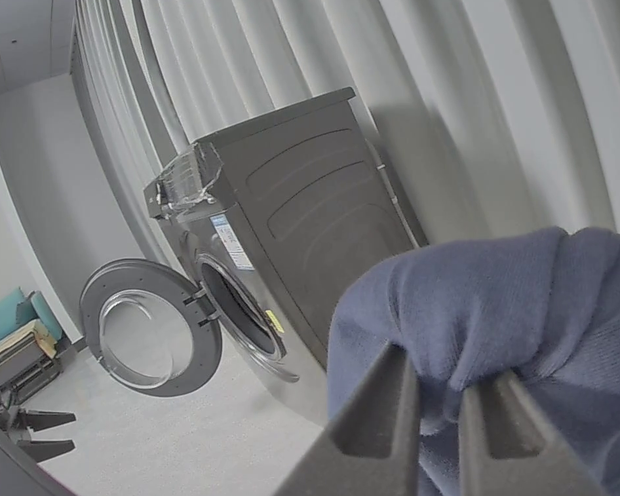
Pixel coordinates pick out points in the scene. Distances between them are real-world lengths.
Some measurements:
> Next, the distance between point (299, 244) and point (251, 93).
88.0 centimetres
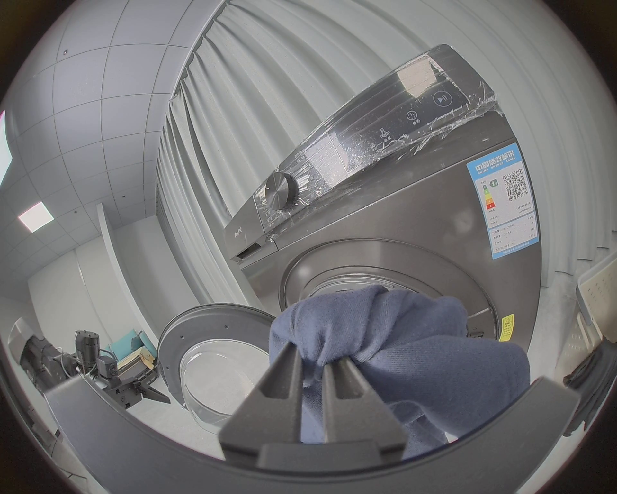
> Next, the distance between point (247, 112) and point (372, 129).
107.7 centimetres
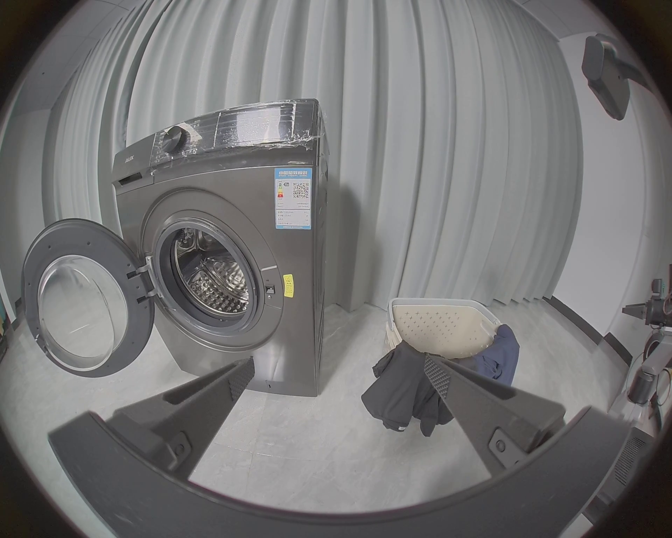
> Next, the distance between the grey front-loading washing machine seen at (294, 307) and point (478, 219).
116.2 centimetres
